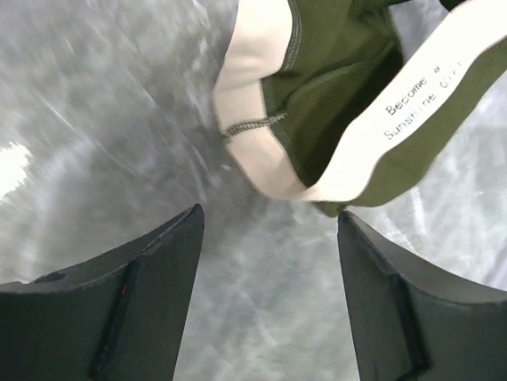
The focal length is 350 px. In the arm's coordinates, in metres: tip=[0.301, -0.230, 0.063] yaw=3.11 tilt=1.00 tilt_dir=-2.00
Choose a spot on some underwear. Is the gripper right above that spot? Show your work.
Underwear: pixel (333, 124)
Spot straight below the gripper: (224, 207)
Offset right in the image: about 0.063 m
Offset up in the image: about 0.050 m
Image right, in the arm's axes = (cos(yaw), sin(yaw)) = (cos(3.11), sin(3.11)) = (-1.000, 0.032)
Image up, in the arm's axes = (-sin(yaw), cos(yaw)) = (-0.032, -1.000)
Move = offset right * image right + offset up * image up = 0.063 * (-1.000, 0.032) + 0.050 * (-0.032, -1.000) = (-0.065, -0.048) m
Goal = tip + move = (0.301, -0.230) + (-0.065, -0.048) = (0.236, -0.278) m
Distance to move = sqrt((-0.065)^2 + (-0.048)^2) = 0.081 m
Lined up (within 0.02 m)? 0.081 >= 0.02, so no
